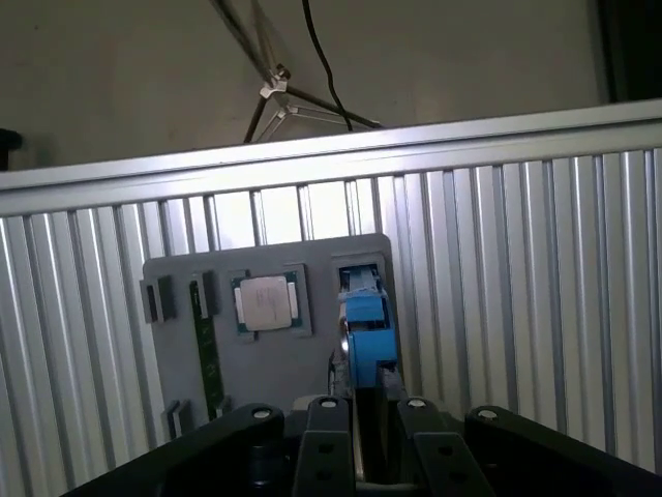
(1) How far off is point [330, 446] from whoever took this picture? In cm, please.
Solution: 8.6
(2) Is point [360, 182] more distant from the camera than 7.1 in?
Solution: yes
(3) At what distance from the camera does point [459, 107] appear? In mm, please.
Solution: 1082
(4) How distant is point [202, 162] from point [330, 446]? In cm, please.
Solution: 29.5
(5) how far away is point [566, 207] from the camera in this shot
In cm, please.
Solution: 33.1
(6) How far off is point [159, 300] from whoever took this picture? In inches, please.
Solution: 12.4
